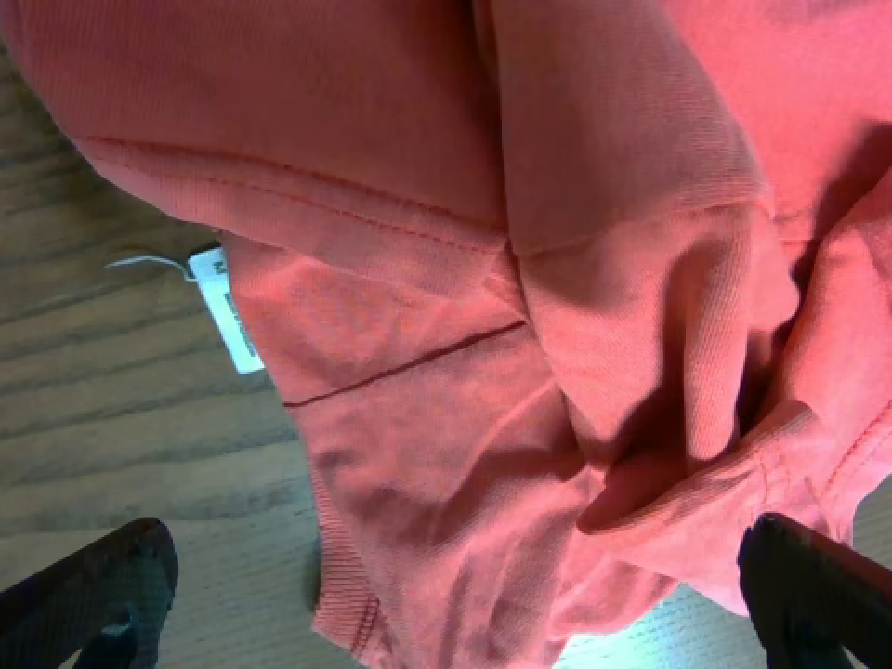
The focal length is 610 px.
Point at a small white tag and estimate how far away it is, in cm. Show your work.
Position in the image: (209, 270)
Endpoints: (203, 251), (246, 372)
Size in the image = sqrt((246 - 203)^2 + (372 - 251)^2) = 128 px
Real size: about 3.2 cm
Distance from the camera = focal length * real size / size in the image = 610 * 3.2 / 128 = 15.2 cm
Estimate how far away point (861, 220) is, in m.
0.143
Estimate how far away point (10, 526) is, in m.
0.159
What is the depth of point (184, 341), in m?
0.151
